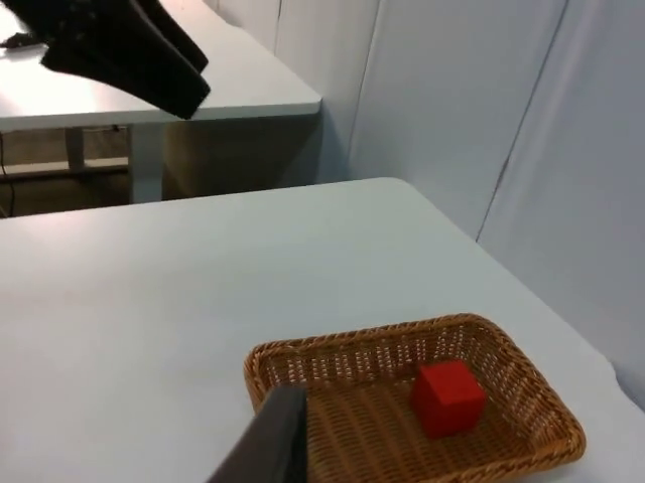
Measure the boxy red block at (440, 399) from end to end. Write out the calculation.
True span ≈ 7.5 cm
Opposite edges: (411, 406), (483, 390)
Span in the image = √((483 − 411)² + (406 − 390)²) = 74 px
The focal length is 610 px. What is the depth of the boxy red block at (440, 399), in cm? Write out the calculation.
Distance from the camera = focal length × true span / span in the image = 610 × 7.5 / 74 = 61.8 cm
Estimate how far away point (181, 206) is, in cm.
89.3
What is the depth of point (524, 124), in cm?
83.2
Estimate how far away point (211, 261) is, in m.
0.80
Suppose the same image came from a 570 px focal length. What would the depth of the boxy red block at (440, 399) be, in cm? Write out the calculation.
Distance from the camera = focal length × true span / span in the image = 570 × 7.5 / 74 = 57.8 cm
